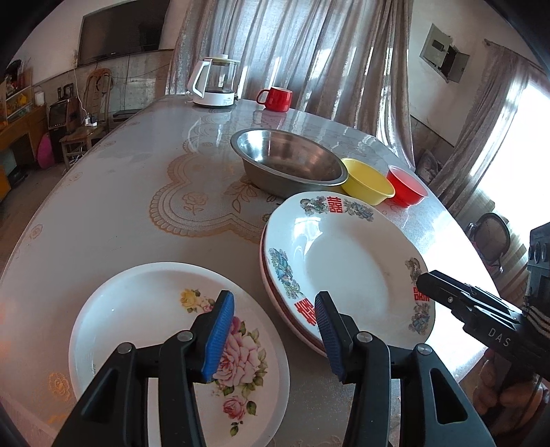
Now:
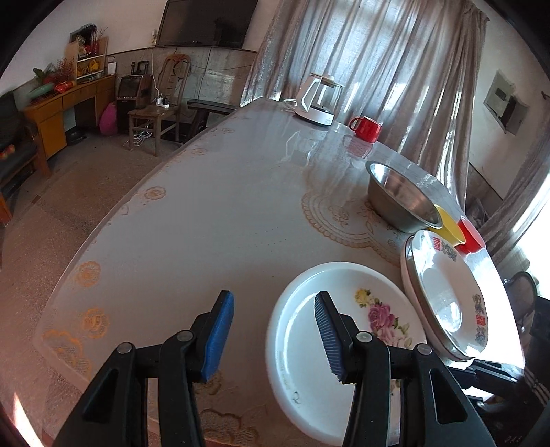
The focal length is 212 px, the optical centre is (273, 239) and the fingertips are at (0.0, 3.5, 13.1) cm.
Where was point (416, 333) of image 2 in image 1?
[269, 342]
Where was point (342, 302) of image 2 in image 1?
[158, 310]
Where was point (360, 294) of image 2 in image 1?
[187, 296]
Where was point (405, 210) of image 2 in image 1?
[275, 174]
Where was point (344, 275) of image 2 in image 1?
[152, 278]
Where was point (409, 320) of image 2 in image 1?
[256, 324]
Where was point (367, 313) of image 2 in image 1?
[195, 319]
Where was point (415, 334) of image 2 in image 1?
[268, 343]
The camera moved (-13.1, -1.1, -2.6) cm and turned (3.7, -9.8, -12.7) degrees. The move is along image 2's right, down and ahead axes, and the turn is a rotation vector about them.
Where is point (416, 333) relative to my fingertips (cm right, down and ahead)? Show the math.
In image 1: (269, 342)
Lens distortion: too large to triangulate
Depth by eye ≈ 14.9 cm
Right of the camera ≈ 13.3 cm
Down from the camera ≈ 8.6 cm
Offset = (right, down, depth) - fingertips = (13.3, 8.6, 14.9) - (0.0, 3.5, 13.1) = (13.3, 5.1, 1.8) cm
If I closed now, would that point be between the fingertips? no
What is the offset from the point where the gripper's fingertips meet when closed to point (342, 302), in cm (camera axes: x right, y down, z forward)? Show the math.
In image 1: (158, 310)
Lens distortion: too large to triangulate
Depth by eye ≈ 17.5 cm
Right of the camera ≈ 6.1 cm
Down from the camera ≈ 5.5 cm
Offset = (right, down, depth) - fingertips = (6.1, 5.5, 17.5) - (0.0, 3.5, 13.1) = (6.1, 2.0, 4.4) cm
If I closed now, would that point be between the fingertips? no
